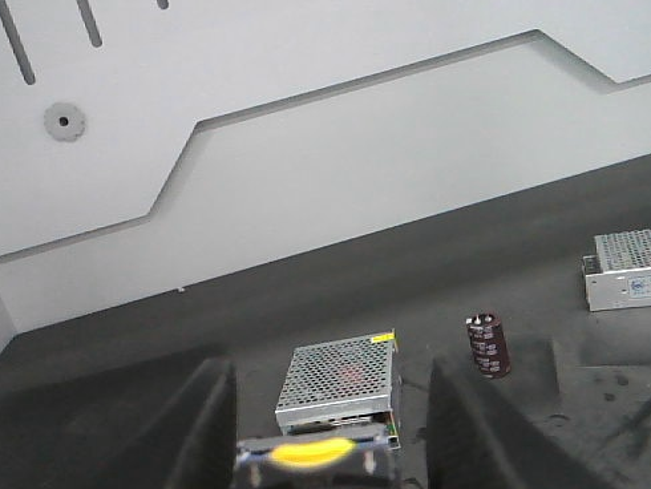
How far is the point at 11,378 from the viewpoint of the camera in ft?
2.799

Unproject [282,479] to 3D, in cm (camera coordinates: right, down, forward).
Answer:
(-0.7, 3.6, 10.3)

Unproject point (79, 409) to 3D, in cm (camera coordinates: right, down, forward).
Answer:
(-26.7, 17.9, 72.2)

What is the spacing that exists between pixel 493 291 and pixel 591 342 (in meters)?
0.155

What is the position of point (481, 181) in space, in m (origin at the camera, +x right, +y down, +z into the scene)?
(0.243, -0.098, 1.024)

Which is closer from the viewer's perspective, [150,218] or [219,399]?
[219,399]

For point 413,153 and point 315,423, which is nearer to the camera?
point 315,423

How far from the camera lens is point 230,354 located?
0.749 metres

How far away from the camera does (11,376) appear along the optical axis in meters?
0.858

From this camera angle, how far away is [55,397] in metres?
0.763

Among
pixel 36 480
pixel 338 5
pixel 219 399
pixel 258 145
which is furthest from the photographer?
pixel 258 145

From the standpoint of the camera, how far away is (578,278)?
70.4cm

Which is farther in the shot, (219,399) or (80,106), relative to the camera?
(80,106)

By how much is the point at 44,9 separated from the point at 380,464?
889mm

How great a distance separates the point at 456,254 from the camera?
85.6cm

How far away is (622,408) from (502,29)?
60.7 cm

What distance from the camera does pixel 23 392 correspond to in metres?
0.801

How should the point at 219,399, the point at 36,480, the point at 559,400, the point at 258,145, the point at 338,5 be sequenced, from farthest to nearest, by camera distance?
1. the point at 258,145
2. the point at 338,5
3. the point at 36,480
4. the point at 559,400
5. the point at 219,399

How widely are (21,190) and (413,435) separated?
665 millimetres

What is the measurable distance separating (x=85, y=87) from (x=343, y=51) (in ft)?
1.141

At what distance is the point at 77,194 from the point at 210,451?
0.905m

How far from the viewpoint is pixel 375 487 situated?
10.0 centimetres

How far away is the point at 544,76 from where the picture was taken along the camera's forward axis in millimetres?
978
